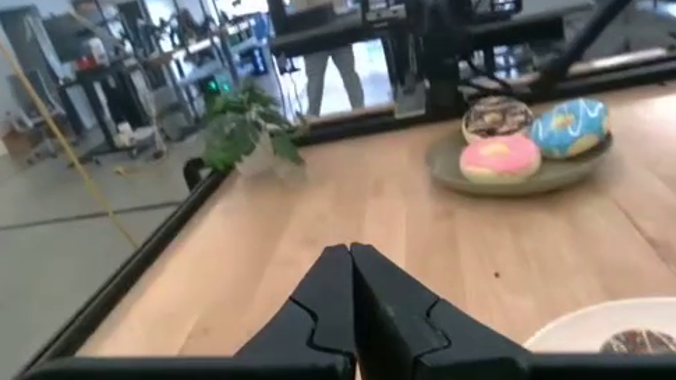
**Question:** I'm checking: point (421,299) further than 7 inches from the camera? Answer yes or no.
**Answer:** No

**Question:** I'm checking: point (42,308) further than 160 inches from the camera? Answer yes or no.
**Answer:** No

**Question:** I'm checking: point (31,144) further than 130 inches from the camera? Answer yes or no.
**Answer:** Yes

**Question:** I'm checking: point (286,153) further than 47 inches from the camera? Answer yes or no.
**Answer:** No

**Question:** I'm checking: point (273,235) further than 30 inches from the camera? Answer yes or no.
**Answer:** No

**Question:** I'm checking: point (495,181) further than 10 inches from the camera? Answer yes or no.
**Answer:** Yes

